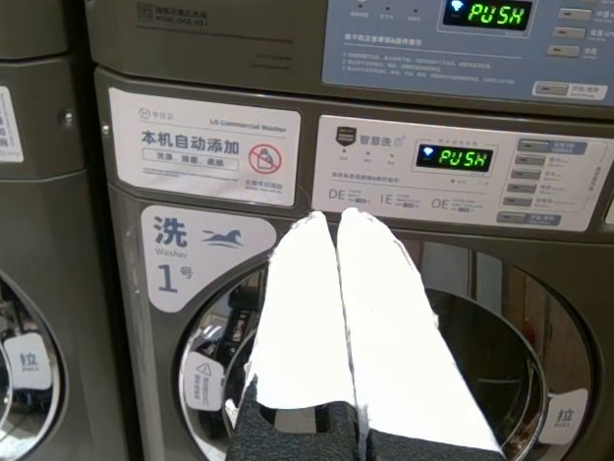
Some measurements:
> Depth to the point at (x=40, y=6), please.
60.9 cm.
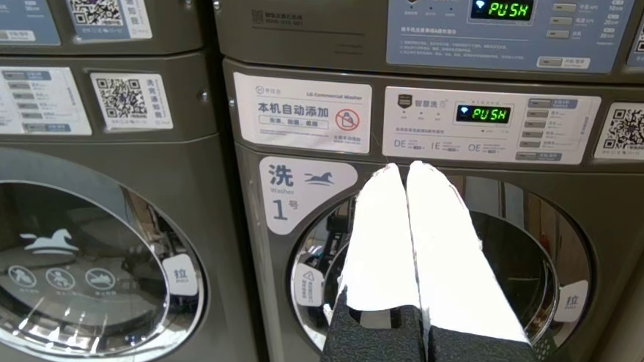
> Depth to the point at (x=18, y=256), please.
93.3 cm.
